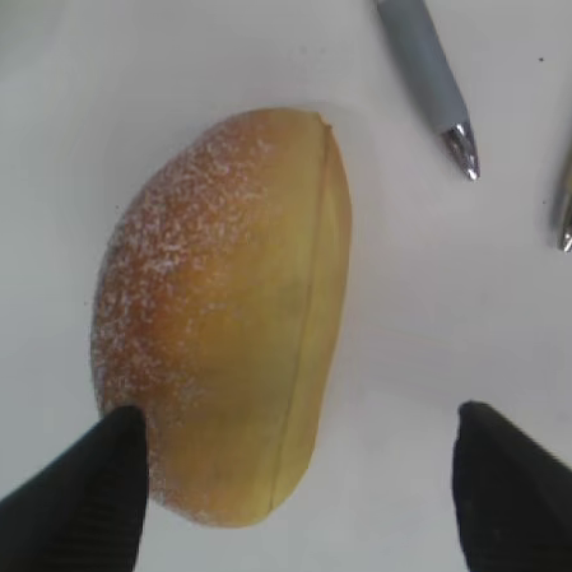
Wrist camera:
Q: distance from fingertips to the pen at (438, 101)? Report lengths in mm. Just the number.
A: 104
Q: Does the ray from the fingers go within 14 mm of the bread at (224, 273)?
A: nope
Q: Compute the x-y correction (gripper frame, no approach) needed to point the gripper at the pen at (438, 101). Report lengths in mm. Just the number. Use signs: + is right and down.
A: [38, -58]
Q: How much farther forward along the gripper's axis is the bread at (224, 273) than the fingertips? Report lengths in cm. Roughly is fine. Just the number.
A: 3
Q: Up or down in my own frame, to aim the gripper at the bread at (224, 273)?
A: up
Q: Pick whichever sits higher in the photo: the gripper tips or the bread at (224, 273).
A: the bread at (224, 273)
